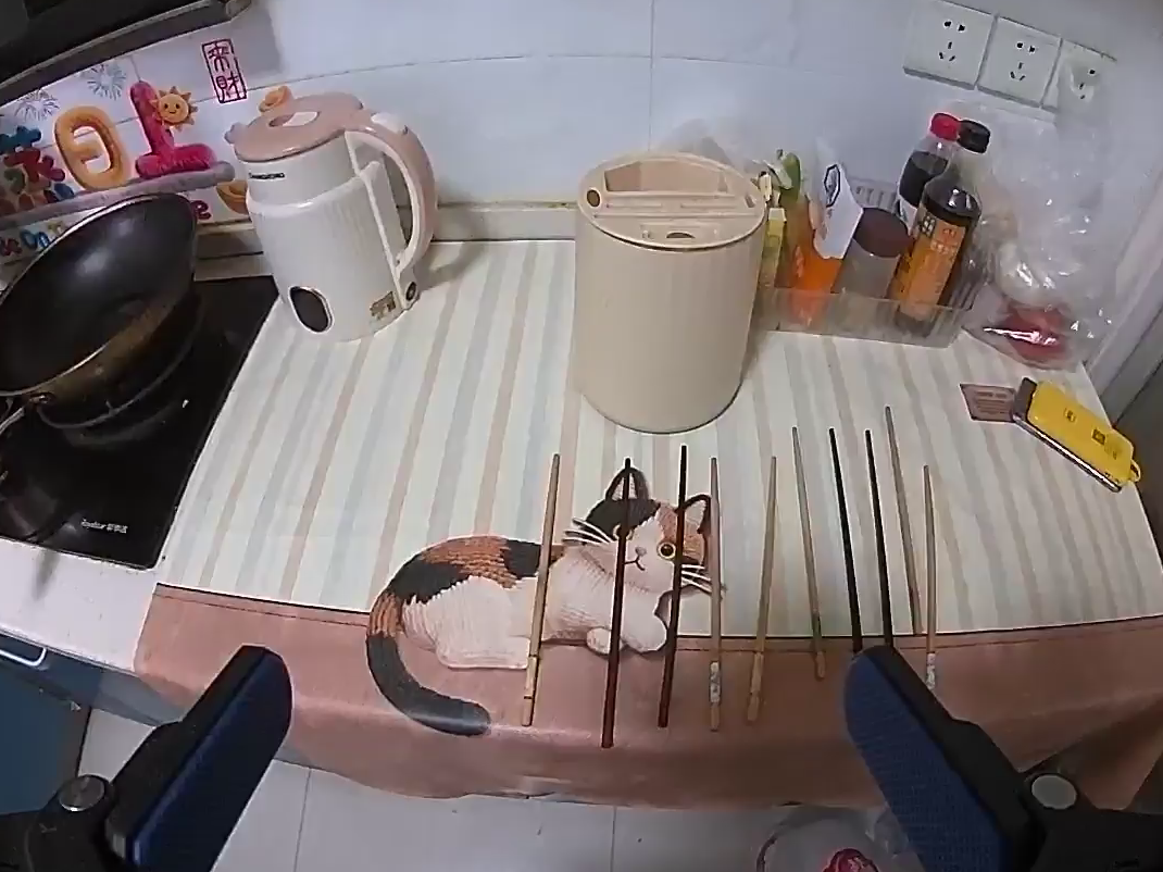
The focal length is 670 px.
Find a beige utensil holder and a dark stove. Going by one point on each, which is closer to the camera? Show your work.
Beige utensil holder: pixel (666, 273), depth: about 45.4 cm
Dark stove: pixel (74, 494), depth: about 57.9 cm
Compare the depths: 45.4 < 57.9
Closer: beige utensil holder
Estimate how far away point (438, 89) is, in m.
0.632
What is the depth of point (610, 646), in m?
0.489
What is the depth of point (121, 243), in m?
0.661
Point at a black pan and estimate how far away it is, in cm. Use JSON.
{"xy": [92, 302], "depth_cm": 66.2}
